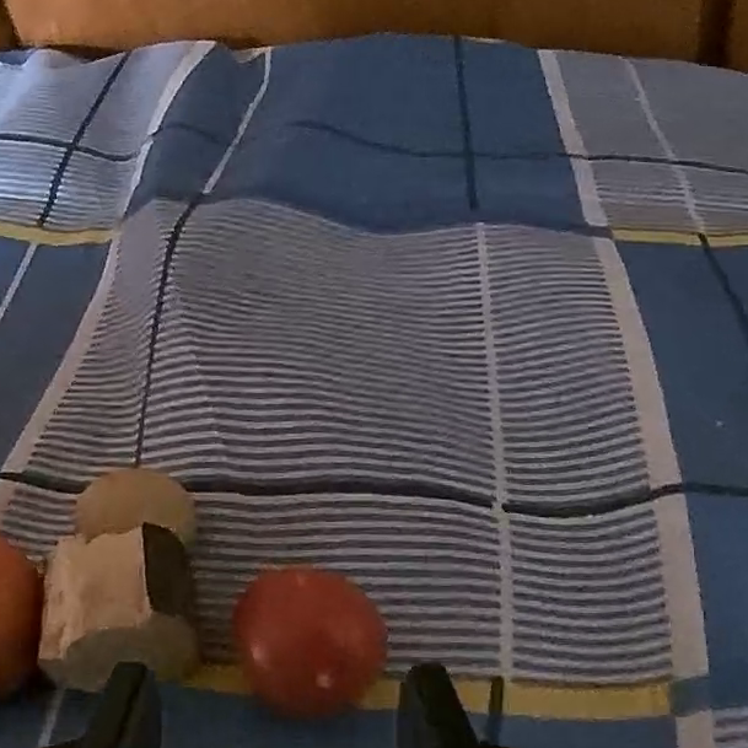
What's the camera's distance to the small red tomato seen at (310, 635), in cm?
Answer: 13.7
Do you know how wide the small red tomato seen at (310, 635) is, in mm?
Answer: 28
